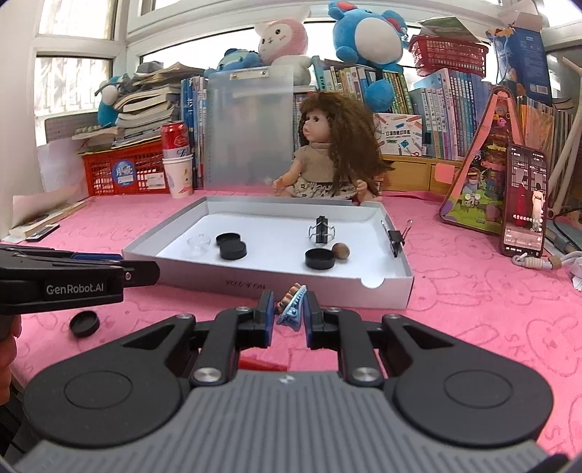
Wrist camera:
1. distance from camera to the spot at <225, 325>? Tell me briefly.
8.2 cm from the camera.
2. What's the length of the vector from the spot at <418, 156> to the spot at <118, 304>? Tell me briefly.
Just about 63.3 cm.
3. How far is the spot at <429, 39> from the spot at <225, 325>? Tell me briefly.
Approximately 74.9 cm.
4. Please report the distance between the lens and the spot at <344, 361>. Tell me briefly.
I'd estimate 6.3 cm.
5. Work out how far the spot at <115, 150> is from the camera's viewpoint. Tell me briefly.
The depth is 64.9 cm.
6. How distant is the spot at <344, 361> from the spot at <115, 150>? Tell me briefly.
I'd say 82.5 cm.
